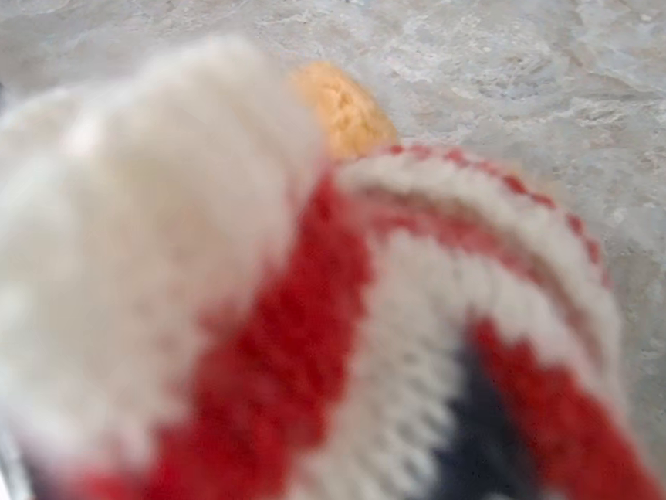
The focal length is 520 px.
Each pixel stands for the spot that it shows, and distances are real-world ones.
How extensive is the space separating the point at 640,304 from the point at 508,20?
0.760ft

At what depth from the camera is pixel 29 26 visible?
0.49 m

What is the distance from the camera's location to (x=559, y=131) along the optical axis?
1.279 feet

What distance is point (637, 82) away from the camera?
399mm

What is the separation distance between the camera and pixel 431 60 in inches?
16.68

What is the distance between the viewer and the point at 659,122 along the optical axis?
385mm

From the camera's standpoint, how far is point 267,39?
449 mm

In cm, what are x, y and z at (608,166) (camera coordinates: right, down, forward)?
(19.2, -5.5, 37.6)

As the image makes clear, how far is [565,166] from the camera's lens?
0.38 meters

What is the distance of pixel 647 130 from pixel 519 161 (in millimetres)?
92

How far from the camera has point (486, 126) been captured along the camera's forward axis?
397mm

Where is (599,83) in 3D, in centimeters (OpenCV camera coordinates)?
(19.8, -11.7, 40.1)

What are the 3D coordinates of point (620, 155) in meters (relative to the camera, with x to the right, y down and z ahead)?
(0.201, -0.062, 0.379)

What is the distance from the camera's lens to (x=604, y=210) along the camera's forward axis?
0.37m
